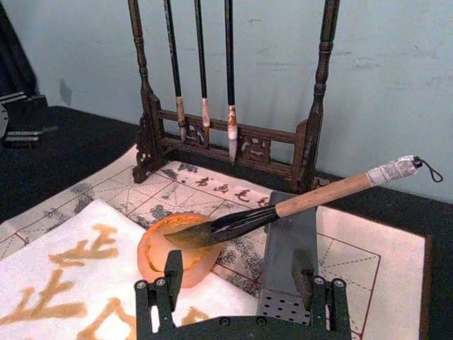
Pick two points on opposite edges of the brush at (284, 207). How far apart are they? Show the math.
True size ≈ 24.1 cm
Endpoints: (174, 244), (422, 163)
Apparent size = √((422 - 174)² + (244 - 163)²) = 261 px
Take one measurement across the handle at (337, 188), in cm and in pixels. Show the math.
True size ≈ 11.1 cm
Endpoints: (276, 209), (414, 163)
Apparent size = √((414 - 276)² + (209 - 163)²) = 145 px
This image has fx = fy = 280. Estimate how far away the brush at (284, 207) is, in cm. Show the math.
Distance = focal length × true size / apparent size = 280 × 24.1 / 261 = 25.9 cm
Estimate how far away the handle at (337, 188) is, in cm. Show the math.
Distance = focal length × true size / apparent size = 280 × 11.1 / 145 = 21.4 cm
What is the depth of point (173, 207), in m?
0.396
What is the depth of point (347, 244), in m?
0.317
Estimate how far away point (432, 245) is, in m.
0.311
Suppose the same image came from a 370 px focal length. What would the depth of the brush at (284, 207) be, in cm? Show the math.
Distance = focal length × true size / apparent size = 370 × 24.1 / 261 = 34.2 cm
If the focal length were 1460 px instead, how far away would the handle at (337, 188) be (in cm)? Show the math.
Distance = focal length × true size / apparent size = 1460 × 11.1 / 145 = 111.8 cm
